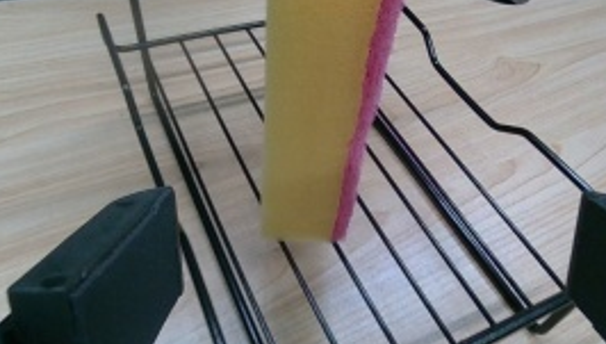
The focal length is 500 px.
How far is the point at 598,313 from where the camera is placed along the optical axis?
0.084 metres

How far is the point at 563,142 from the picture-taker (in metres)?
0.276

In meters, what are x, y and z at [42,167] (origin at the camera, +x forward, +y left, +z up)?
(0.234, 0.121, 0.002)

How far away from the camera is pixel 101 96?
0.881ft

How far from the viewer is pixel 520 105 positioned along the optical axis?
0.963 ft

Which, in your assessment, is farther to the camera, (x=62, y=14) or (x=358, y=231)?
(x=62, y=14)

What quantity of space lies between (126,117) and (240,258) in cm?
10.4

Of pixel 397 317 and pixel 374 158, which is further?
pixel 374 158

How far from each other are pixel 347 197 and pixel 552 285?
0.122 meters

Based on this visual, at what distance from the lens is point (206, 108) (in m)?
0.269

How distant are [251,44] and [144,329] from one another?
251 millimetres

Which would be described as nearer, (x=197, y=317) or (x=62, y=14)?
(x=197, y=317)

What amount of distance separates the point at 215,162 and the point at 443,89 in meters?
0.145

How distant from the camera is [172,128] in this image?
252 millimetres

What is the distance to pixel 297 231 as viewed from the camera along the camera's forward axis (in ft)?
0.560

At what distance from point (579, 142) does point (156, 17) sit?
267 millimetres

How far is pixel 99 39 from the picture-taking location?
30.0 cm

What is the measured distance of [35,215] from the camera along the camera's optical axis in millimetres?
217

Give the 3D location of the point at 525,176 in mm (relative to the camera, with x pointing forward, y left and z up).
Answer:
(256, -117, -2)

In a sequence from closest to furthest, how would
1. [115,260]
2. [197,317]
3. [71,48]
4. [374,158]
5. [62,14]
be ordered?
[115,260] < [197,317] < [374,158] < [71,48] < [62,14]

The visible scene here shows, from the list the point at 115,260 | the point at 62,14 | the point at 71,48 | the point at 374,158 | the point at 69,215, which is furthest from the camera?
the point at 62,14

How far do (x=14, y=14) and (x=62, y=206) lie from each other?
0.512 ft

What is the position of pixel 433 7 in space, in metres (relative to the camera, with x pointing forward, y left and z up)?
(0.357, -0.095, 0.119)
